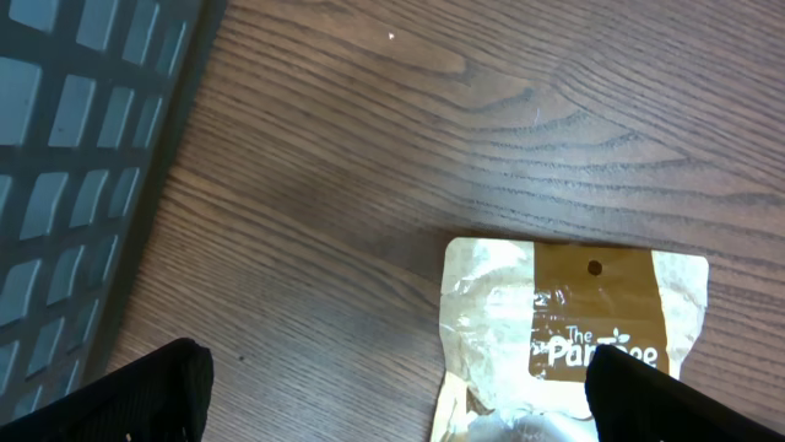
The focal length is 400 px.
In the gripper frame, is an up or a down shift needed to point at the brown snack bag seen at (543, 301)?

down

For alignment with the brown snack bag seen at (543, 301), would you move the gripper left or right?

right

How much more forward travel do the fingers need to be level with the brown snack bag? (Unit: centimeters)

8.4

